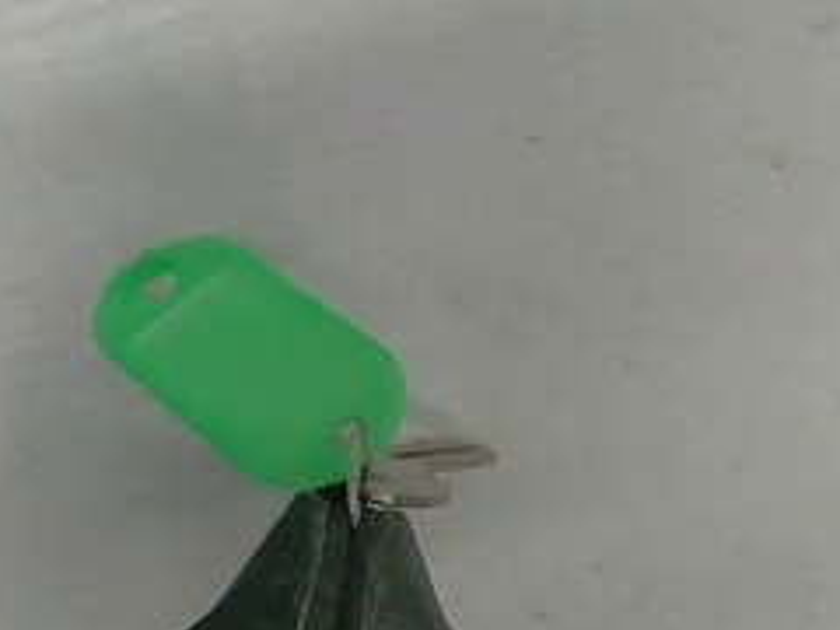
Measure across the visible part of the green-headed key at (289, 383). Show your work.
Real size: about 2.1 cm
Opposite edges: (231, 463), (339, 316)
Apparent size = sqrt((339 - 231)^2 + (463 - 316)^2) = 182 px
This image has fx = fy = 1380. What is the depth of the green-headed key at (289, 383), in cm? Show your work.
Distance from the camera = focal length * real size / apparent size = 1380 * 2.1 / 182 = 15.9 cm
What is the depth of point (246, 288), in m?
0.16
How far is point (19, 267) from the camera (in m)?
0.18
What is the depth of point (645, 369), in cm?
20.3
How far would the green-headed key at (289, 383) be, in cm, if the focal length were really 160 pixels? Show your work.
Distance from the camera = focal length * real size / apparent size = 160 * 2.1 / 182 = 1.8 cm
